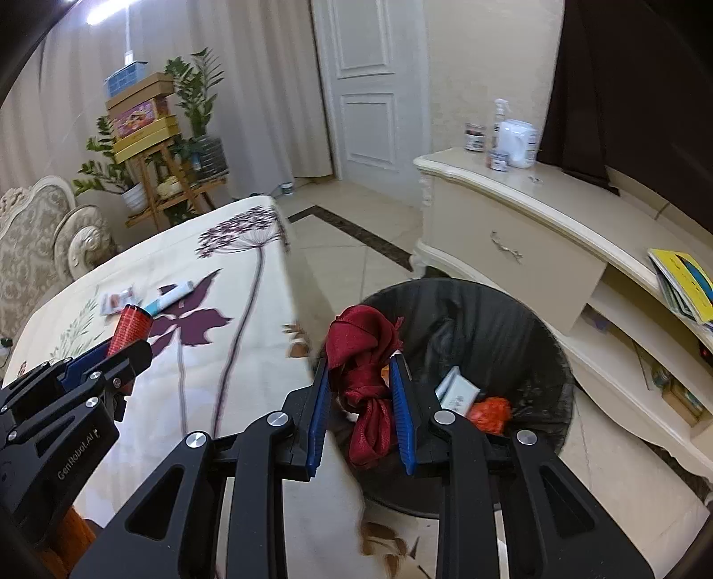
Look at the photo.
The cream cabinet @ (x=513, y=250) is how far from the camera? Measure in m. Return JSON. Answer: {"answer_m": 0.694}
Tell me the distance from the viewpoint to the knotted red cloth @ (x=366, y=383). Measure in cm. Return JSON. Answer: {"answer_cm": 10.7}
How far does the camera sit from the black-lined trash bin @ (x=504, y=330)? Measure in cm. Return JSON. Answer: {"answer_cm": 29.6}
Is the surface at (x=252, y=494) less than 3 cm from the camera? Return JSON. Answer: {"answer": false}
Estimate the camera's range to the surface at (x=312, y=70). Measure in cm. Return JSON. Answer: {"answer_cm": 142.8}
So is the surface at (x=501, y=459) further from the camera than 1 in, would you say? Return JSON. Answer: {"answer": true}
